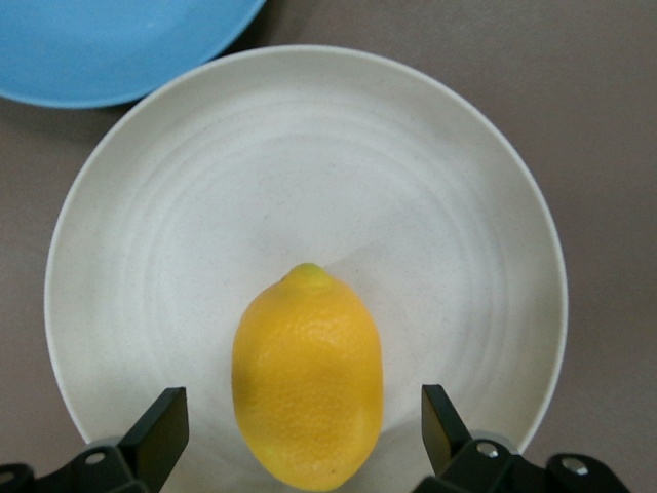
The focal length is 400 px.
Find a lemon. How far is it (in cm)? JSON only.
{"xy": [307, 376], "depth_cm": 14.4}
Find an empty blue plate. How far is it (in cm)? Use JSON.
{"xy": [93, 42], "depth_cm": 17.9}
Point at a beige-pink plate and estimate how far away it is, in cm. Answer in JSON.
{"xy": [431, 194], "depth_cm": 17.7}
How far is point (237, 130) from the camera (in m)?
0.17
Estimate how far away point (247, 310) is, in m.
0.17
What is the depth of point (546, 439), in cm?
19.9
